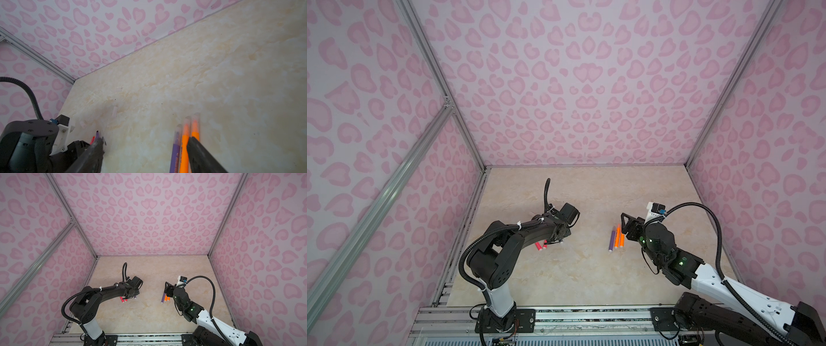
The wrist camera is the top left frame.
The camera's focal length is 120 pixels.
How far is the capped purple pen at 176,154 from my fingertips? [metres] -> 0.196
